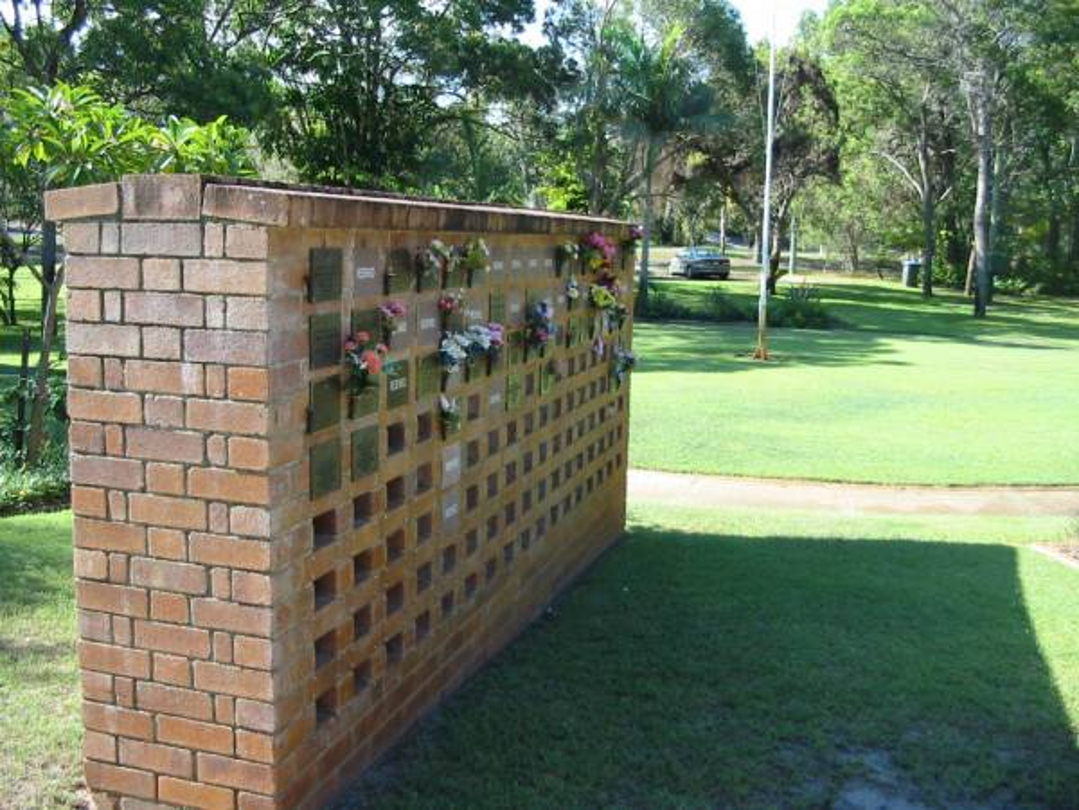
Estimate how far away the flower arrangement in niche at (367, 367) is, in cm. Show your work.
Edge pixels: (360, 330), (360, 394)
Actual size ≈ 20.2 cm
Apparent size = 394 − 330 = 64 px
Focal length ≈ 1160 px
Distance = focal length × actual size ÷ apparent size = 1160 × 20.2 ÷ 64 = 366.1 cm
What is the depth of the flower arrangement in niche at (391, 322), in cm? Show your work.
Edge pixels: (390, 300), (394, 343)
Actual size ≈ 14.9 cm
Apparent size = √((394 − 390)² + (343 − 300)²) = 43 px
Distance = focal length × actual size ÷ apparent size = 1160 × 14.9 ÷ 43 = 402.0 cm
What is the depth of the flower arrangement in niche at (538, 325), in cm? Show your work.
Edge pixels: (536, 300), (542, 350)
Actual size ≈ 24.4 cm
Apparent size = √((542 − 536)² + (350 − 300)²) = 50 px
Distance = focal length × actual size ÷ apparent size = 1160 × 24.4 ÷ 50 = 566.1 cm
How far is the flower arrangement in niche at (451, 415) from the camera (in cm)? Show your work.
Edge pixels: (445, 393), (449, 436)
Actual size ≈ 17.0 cm
Apparent size = √((449 − 445)² + (436 − 393)²) = 43 px
Distance = focal length × actual size ÷ apparent size = 1160 × 17.0 ÷ 43 = 458.6 cm
